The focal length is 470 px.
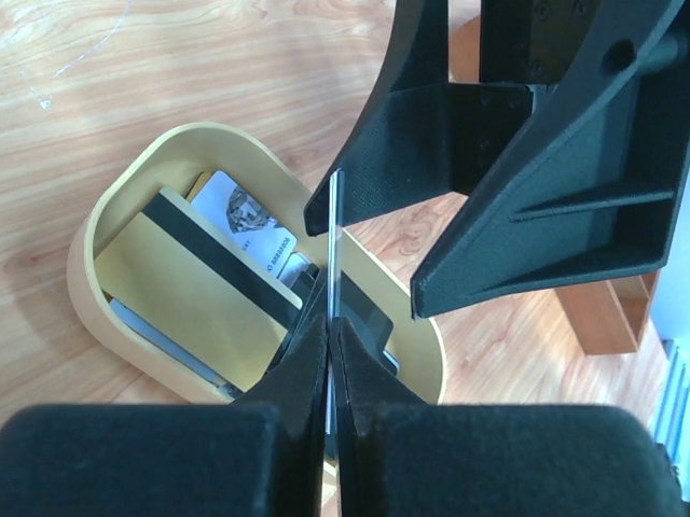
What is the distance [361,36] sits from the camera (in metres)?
0.35

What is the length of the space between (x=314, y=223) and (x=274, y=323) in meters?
0.06

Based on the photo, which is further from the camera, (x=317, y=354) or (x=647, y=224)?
(x=647, y=224)

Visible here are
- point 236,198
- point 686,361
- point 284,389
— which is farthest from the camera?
point 686,361

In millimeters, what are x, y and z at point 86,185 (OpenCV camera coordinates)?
(-110, -31, 196)

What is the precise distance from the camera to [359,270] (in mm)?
251

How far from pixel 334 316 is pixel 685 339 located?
0.77m

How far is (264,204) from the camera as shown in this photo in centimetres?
23.5

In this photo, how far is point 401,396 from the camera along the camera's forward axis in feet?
0.27

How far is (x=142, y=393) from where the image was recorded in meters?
0.19

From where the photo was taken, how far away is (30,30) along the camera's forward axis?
0.19 metres

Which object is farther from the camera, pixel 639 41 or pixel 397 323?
pixel 397 323

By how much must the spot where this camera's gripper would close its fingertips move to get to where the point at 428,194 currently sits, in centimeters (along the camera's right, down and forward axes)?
(4.2, -4.9, 6.4)

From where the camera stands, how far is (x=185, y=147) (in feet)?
0.66

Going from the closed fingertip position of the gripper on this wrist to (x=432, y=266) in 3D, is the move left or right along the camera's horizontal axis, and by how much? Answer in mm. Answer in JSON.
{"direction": "right", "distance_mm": 28}

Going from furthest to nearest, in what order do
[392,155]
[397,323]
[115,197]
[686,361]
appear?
[686,361], [397,323], [392,155], [115,197]

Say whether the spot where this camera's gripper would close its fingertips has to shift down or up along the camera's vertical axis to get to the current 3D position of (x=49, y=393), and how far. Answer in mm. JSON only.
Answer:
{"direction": "down", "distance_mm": 31}

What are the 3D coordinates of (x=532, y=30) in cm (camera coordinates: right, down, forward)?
(6.7, -8.2, 16.9)

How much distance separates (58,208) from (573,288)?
0.44 m

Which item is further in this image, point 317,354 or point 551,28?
point 551,28

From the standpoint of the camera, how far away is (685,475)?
60.8 centimetres

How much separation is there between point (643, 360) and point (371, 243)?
1.582 feet

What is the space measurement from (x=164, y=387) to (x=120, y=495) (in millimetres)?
185

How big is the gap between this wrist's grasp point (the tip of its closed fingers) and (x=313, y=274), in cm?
9.8

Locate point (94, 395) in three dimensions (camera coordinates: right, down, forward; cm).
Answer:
(-9.9, 5.4, 18.0)

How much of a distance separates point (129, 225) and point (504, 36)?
16.7cm

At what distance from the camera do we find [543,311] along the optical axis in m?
0.44
